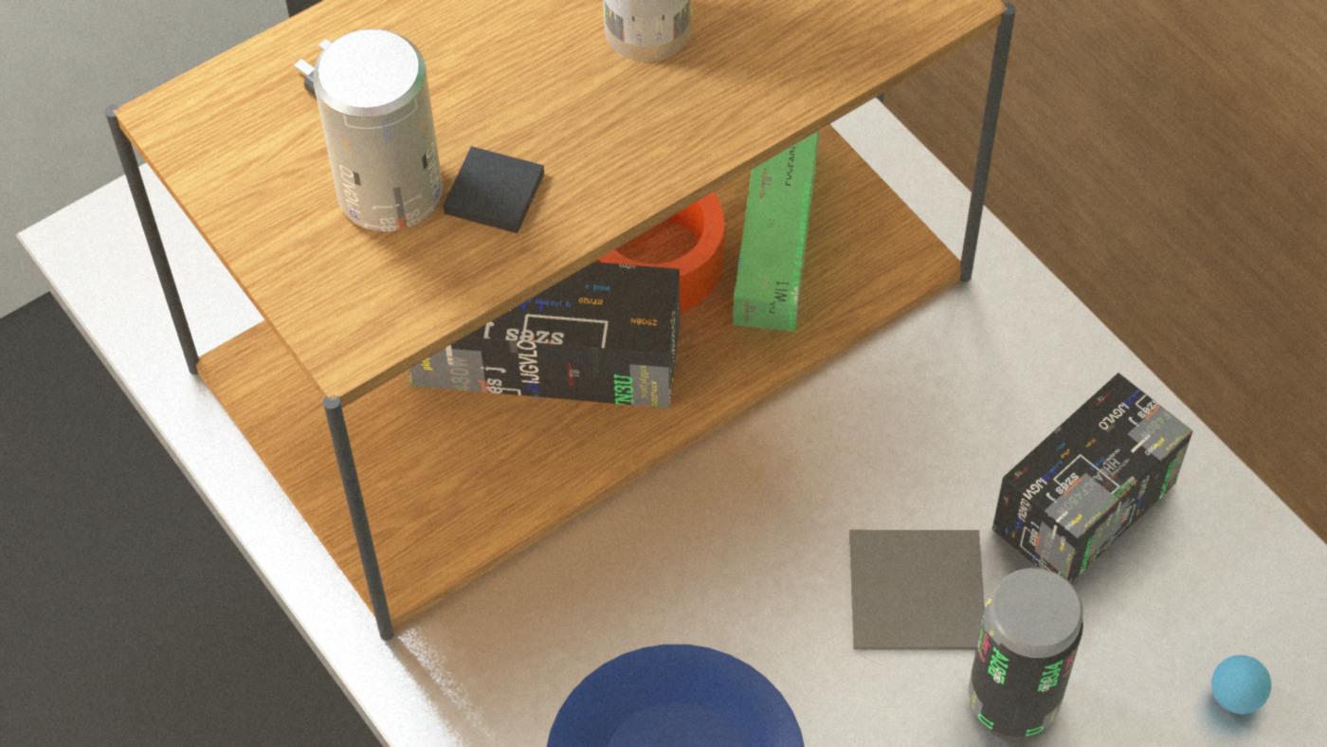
For this image, determine the depth of the spot at <518, 156>.
Answer: 155 centimetres.
For this image, determine the depth of the jar located at <1026, 651>.
Answer: 156 centimetres.
For this image, determine the depth of the can located at <379, 129>.
Answer: 143 centimetres.
For this image, determine the depth of the spot at <566, 314>.
Answer: 175 centimetres.
For this image, determine the depth of the spot at <623, 251>.
Answer: 187 centimetres.
For this image, determine the depth of the spot at <238, 346>.
Answer: 183 centimetres.
Which is closer: the spot at <775, 733>, the spot at <1100, 76>?
Answer: The spot at <775, 733>.
